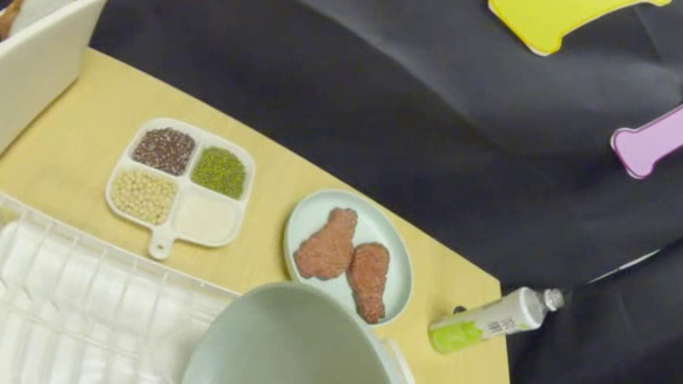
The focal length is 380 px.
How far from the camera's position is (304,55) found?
1.670ft

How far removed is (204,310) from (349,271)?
0.678 ft

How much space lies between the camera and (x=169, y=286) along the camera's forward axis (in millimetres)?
331

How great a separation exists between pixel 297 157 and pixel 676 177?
77.9 cm

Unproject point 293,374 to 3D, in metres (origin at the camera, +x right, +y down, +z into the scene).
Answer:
(-0.031, 0.113, 0.185)

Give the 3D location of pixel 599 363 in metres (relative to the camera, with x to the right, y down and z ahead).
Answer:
(0.647, 0.474, 0.683)

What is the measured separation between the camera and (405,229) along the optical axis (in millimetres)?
661

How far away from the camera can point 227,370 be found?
20.8 centimetres

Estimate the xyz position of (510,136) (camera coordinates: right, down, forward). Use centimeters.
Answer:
(27.8, -12.0, 59.2)

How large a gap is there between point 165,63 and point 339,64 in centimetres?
27.1

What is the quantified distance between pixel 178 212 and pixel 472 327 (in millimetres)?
408

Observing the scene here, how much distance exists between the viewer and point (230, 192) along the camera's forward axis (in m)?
0.458

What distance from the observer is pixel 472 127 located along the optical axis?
1.929 feet

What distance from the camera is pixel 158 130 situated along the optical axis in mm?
443

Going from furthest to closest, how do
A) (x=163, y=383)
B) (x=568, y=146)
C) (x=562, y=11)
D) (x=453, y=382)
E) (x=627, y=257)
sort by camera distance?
(x=627, y=257), (x=568, y=146), (x=453, y=382), (x=562, y=11), (x=163, y=383)

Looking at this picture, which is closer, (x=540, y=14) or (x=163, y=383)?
(x=163, y=383)

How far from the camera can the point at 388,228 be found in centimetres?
56.3

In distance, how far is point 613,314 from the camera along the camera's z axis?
731 mm

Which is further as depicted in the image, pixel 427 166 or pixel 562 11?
pixel 427 166

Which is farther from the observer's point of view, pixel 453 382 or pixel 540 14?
pixel 453 382

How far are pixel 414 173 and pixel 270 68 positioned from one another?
33.6 cm

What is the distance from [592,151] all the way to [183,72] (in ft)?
2.349

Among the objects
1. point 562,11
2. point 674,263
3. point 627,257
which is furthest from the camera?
point 627,257
